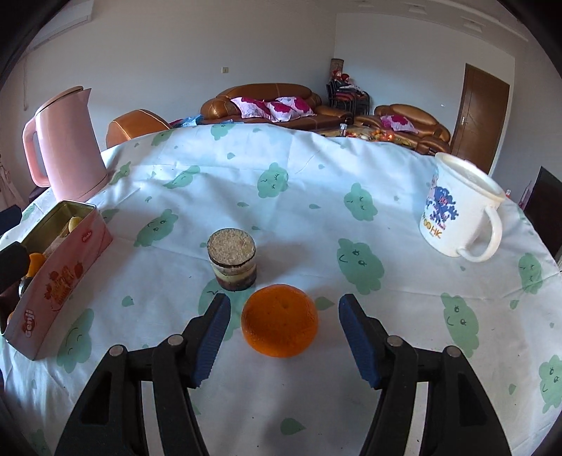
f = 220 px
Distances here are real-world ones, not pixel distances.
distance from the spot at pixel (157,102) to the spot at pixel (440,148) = 3.64 m.
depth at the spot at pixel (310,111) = 2.65 m.
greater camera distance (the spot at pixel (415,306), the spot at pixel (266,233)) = The spot at pixel (266,233).
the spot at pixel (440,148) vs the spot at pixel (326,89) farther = The spot at pixel (326,89).
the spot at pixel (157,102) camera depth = 1.72 m.
